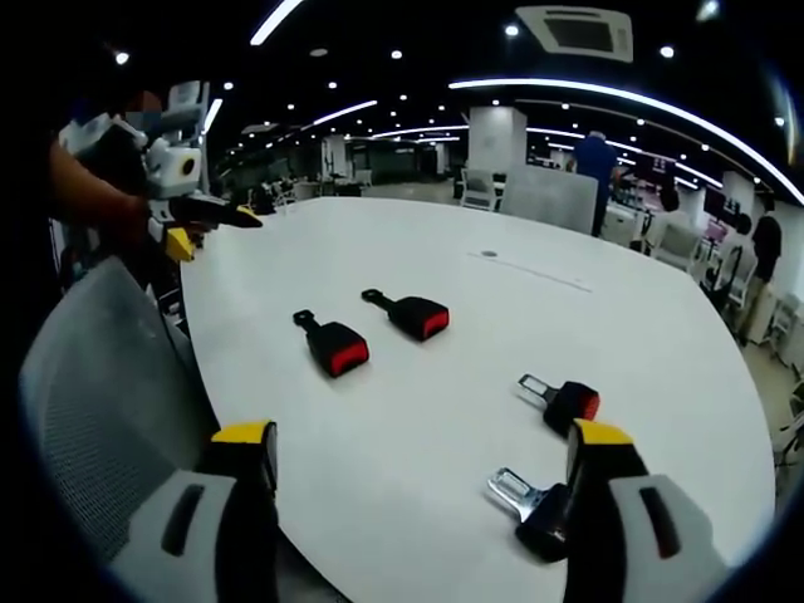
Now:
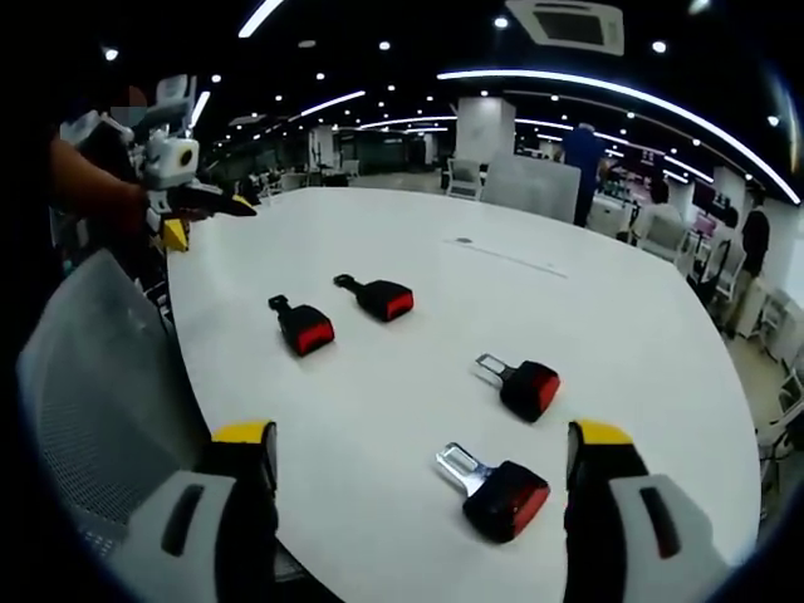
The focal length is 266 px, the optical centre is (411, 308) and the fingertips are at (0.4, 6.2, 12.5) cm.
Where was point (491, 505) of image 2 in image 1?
[546, 528]
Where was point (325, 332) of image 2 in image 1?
[361, 352]
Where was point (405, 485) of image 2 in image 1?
[455, 513]
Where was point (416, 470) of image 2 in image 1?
[465, 497]
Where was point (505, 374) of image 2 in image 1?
[548, 395]
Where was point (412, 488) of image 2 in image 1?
[460, 514]
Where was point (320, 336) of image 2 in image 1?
[355, 356]
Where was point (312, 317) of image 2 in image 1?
[345, 336]
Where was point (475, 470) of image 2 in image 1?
[527, 494]
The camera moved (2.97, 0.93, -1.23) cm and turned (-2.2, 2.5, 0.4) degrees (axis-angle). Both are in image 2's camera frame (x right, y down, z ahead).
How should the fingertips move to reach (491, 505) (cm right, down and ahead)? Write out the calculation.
In image 1: (546, 528)
Lens distortion: too large to triangulate
Depth ≈ 12.4 cm
Right of the camera ≈ 4.9 cm
Down from the camera ≈ 12.0 cm
From the fingertips = (right, down, depth) - fingertips = (4.9, 12.0, 12.4) - (0.4, 6.2, 12.5) = (4.5, 5.8, -0.1) cm
If I closed now, would that point be between the fingertips? no
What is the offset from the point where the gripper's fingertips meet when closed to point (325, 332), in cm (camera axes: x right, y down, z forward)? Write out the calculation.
In image 1: (361, 352)
Lens distortion: too large to triangulate
Depth ≈ 28.5 cm
Right of the camera ≈ -9.5 cm
Down from the camera ≈ 2.6 cm
From the fingertips = (right, down, depth) - fingertips = (-9.5, 2.6, 28.5) - (0.4, 6.2, 12.5) = (-9.9, -3.6, 16.0) cm
If I closed now, would that point be between the fingertips? no
